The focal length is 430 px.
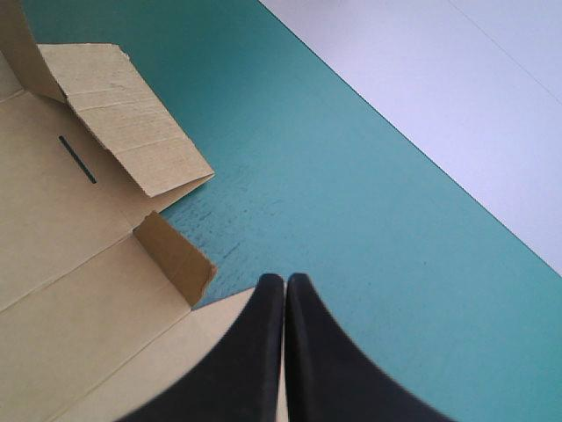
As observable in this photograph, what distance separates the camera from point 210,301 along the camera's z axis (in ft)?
1.452

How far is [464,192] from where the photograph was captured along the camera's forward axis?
24.41 inches

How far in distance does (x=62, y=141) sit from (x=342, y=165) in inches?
12.70

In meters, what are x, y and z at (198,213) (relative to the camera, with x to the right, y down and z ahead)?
(-0.089, 0.025, 0.469)

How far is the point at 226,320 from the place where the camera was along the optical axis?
1.450 feet

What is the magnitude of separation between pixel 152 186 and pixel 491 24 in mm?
588

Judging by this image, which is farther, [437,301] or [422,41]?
[422,41]

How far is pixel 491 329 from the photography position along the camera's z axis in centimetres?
55.3

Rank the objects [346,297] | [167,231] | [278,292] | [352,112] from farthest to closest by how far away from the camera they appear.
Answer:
1. [352,112]
2. [346,297]
3. [167,231]
4. [278,292]

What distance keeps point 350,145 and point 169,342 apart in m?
0.326

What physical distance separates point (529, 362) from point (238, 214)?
41.8 cm

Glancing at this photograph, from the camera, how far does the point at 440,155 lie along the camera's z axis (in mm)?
623

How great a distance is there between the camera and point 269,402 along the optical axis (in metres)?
0.065

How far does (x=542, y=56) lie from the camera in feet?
2.274

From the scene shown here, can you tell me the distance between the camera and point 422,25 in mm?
670

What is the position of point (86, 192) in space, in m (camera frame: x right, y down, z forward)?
(-0.192, 0.002, 0.434)

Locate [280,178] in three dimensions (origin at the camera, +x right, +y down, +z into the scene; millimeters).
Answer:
(1, -15, 519)

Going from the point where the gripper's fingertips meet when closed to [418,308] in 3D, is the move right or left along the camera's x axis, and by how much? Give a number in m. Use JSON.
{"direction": "right", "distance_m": 0.165}

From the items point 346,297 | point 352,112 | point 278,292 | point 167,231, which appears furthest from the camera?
point 352,112

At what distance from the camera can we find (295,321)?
0.306 feet

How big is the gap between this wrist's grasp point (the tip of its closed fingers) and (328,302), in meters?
0.380

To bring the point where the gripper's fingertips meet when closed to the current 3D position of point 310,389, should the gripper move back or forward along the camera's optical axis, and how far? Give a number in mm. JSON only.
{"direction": "back", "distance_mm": 54}

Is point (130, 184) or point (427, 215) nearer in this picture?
point (130, 184)

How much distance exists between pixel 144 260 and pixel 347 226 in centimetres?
23.8

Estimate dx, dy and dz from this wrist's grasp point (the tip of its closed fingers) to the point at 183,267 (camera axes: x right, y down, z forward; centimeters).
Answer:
(-9.1, 4.0, 28.2)

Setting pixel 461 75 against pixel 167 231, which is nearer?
pixel 167 231

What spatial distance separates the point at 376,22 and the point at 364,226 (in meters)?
0.319
